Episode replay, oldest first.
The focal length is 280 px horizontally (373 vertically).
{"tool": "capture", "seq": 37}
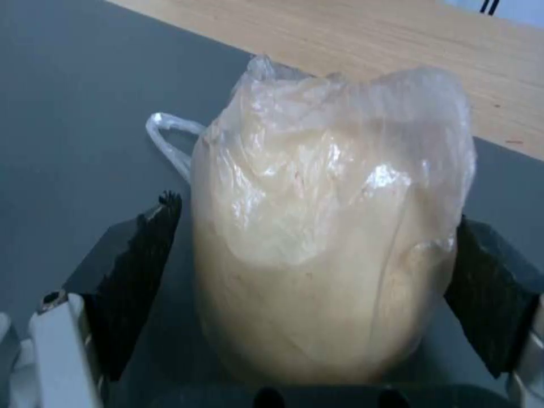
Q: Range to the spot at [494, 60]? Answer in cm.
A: 26.4 centimeters
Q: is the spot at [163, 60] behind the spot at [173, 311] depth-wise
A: Yes
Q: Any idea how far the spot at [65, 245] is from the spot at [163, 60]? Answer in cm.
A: 12.0 centimeters
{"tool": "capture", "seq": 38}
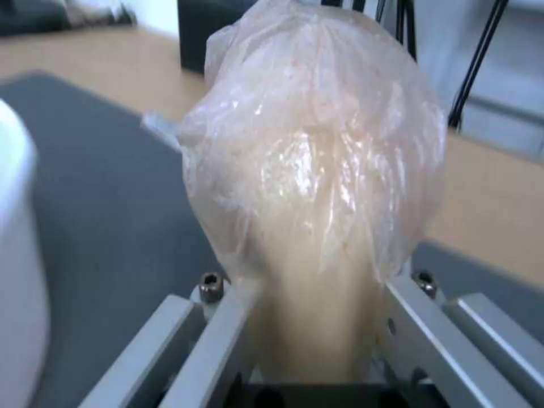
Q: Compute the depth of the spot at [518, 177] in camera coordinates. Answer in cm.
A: 39.6 centimeters
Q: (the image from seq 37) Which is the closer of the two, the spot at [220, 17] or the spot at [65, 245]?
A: The spot at [65, 245]
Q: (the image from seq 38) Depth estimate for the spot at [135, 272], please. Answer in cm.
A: 21.3 centimeters
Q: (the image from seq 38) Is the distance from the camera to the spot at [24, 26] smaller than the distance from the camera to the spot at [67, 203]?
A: No
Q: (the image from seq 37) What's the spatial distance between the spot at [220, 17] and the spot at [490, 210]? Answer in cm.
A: 22.8 centimeters
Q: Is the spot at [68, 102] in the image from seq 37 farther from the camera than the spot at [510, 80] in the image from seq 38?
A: No
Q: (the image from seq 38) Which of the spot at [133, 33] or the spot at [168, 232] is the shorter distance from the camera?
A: The spot at [168, 232]
